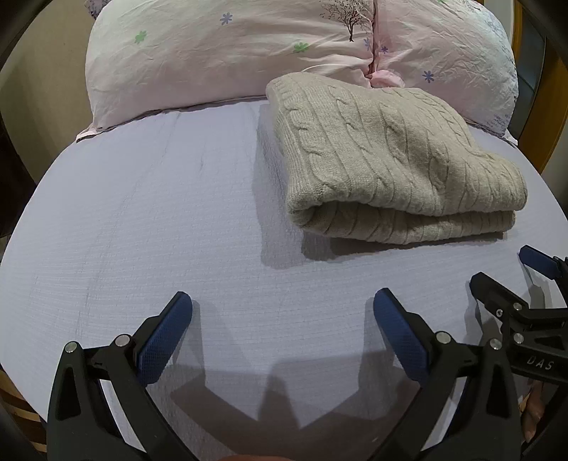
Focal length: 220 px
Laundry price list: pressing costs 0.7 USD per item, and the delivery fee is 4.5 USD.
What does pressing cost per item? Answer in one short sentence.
Pressing costs 0.7 USD per item.
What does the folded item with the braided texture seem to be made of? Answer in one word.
Yarn
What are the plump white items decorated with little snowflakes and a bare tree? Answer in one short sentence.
They are pillows.
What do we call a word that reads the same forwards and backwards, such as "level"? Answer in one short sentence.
It is called a palindrome.
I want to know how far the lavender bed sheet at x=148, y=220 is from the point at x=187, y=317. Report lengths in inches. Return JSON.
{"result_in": 3.9}
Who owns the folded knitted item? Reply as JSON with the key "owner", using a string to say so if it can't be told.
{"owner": "cannot tell from the photo"}
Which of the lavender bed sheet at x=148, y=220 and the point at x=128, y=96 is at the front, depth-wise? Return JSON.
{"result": "lavender bed sheet at x=148, y=220"}
